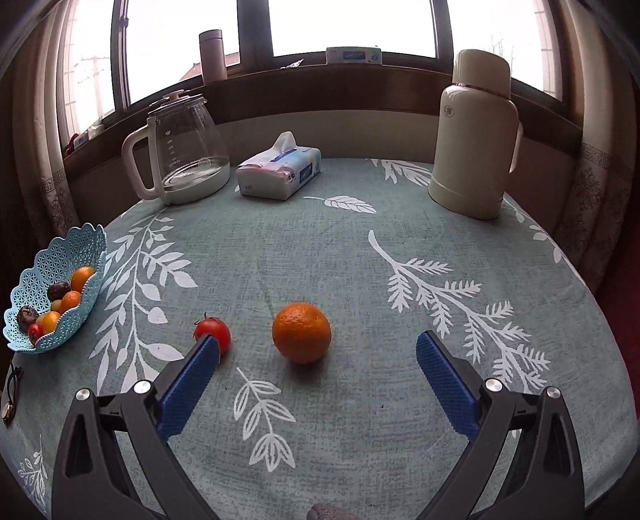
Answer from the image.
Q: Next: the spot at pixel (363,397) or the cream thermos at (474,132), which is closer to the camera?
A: The spot at pixel (363,397).
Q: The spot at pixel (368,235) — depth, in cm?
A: About 26.3 cm.
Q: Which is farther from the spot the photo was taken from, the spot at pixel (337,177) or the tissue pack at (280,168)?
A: The spot at pixel (337,177).
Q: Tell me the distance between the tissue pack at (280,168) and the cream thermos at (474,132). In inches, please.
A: About 10.9 in.
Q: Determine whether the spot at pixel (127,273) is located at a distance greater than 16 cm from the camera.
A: Yes.
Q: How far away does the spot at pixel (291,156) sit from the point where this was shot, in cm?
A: About 36.7 cm.
